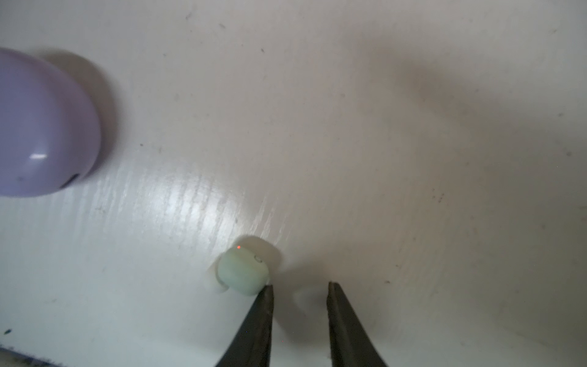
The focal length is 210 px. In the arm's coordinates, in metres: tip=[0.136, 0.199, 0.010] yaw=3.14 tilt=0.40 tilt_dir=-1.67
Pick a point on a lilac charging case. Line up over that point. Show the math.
Lilac charging case: at (62, 124)
Spot straight below the gripper: (298, 289)
Gap right in the image ~ -0.081 m
Gap up in the image ~ 0.070 m
Image right, in the arm's axes = (cos(yaw), sin(yaw)) = (cos(3.14), sin(3.14)) = (-1.000, 0.002)
Image up, in the arm's axes = (-sin(yaw), cos(yaw)) = (-0.002, -1.000)
Move = gap right * image right + gap up * image up = -0.081 * (-1.000, 0.002) + 0.070 * (-0.002, -1.000) = (0.081, -0.070) m
Goal = tip + move = (0.136, 0.199) + (0.081, -0.070) = (0.217, 0.129) m
Length of the move = sqrt(0.081**2 + (-0.070)**2) = 0.107 m
Already lined up (within 0.02 m)? 0.107 >= 0.02, so no
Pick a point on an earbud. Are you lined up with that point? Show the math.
Earbud: at (239, 272)
Spot straight below the gripper: (298, 289)
Gap right in the image ~ -0.025 m
Gap up in the image ~ 0.014 m
Image right, in the arm's axes = (cos(yaw), sin(yaw)) = (cos(3.14), sin(3.14)) = (-1.000, 0.002)
Image up, in the arm's axes = (-sin(yaw), cos(yaw)) = (-0.002, -1.000)
Move = gap right * image right + gap up * image up = -0.025 * (-1.000, 0.002) + 0.014 * (-0.002, -1.000) = (0.025, -0.014) m
Goal = tip + move = (0.136, 0.199) + (0.025, -0.014) = (0.161, 0.185) m
Length of the move = sqrt(0.025**2 + (-0.014)**2) = 0.029 m
Lined up (within 0.02 m)? 0.029 >= 0.02, so no
